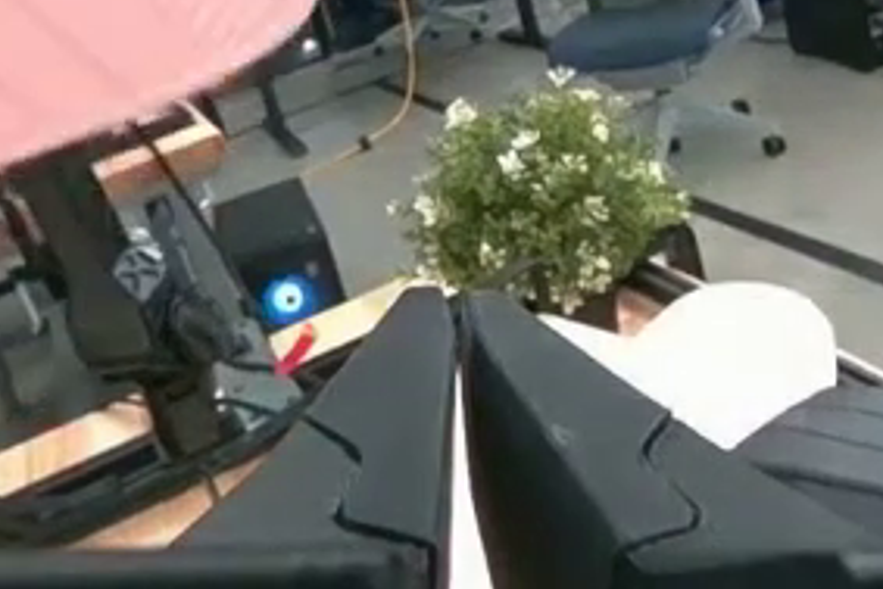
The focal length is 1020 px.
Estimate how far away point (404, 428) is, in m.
0.074
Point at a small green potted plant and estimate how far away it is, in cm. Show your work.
Pixel: (550, 194)
Endpoints: (420, 267), (638, 129)
Apparent size = sqrt((638 - 420)^2 + (267 - 129)^2) = 258 px
Physical size: about 17.1 cm
Depth = focal length * physical size / apparent size = 1020 * 17.1 / 258 = 67.6 cm
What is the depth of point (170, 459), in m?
0.755
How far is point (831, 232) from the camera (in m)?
2.516
